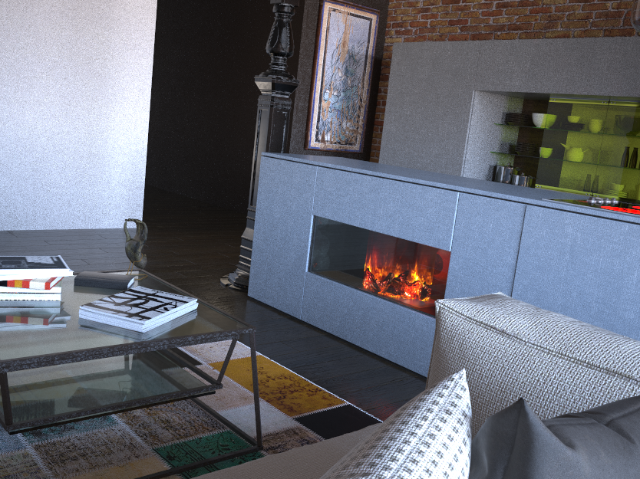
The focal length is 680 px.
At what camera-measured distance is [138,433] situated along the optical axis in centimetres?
214

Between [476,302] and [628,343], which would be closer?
[628,343]

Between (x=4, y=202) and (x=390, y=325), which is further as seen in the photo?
(x=4, y=202)

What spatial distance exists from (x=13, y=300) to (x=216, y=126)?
18.8 feet

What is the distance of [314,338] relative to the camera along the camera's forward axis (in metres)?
3.32

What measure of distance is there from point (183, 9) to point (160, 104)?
120 cm

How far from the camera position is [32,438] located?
6.63ft

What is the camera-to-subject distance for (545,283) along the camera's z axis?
2494 mm

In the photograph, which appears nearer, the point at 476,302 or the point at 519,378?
the point at 519,378

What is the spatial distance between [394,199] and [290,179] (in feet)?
2.43

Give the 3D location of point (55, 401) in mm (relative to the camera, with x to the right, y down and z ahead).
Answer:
(-733, 451, 1866)

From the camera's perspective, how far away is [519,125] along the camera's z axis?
5.67 meters

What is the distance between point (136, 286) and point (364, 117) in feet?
16.6

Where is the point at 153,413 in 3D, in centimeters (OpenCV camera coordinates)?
(-56, 59, 229)

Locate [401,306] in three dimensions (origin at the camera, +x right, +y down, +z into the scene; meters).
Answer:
(0.36, 0.30, 3.04)

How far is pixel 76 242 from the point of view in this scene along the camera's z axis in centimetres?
485

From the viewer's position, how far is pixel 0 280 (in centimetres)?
200

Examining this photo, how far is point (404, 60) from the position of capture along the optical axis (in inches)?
236

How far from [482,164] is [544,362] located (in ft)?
14.7

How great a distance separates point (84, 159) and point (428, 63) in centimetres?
294

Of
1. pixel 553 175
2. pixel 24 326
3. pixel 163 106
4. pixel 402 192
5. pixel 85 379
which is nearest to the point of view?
pixel 24 326

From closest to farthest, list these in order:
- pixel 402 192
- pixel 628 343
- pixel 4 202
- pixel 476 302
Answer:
pixel 628 343
pixel 476 302
pixel 402 192
pixel 4 202

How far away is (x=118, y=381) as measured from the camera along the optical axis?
6.74 ft
